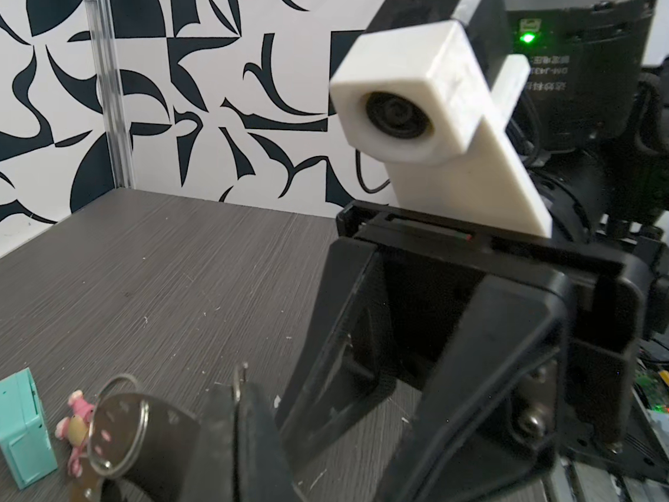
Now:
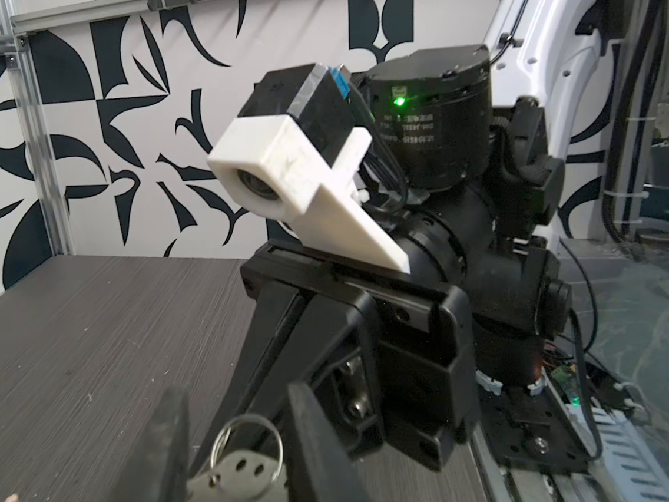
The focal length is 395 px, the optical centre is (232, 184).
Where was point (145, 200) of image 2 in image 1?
[206, 143]
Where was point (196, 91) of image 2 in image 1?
[269, 35]
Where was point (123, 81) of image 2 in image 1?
[196, 19]
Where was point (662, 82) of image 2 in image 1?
out of view
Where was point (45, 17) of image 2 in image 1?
out of view
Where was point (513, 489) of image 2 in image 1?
[575, 481]
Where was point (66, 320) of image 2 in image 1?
[125, 248]
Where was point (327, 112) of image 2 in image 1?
moved
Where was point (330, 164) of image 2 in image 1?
moved
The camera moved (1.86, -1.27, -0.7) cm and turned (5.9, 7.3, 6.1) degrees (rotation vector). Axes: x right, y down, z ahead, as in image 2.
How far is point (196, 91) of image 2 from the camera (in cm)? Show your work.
In image 1: (269, 35)
Lens distortion: small, but non-square pixels can throw off triangulation
Depth ≈ 73.7 cm
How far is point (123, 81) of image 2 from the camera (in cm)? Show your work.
In image 1: (196, 19)
Lens distortion: small, but non-square pixels can throw off triangulation
Depth ≈ 76.8 cm
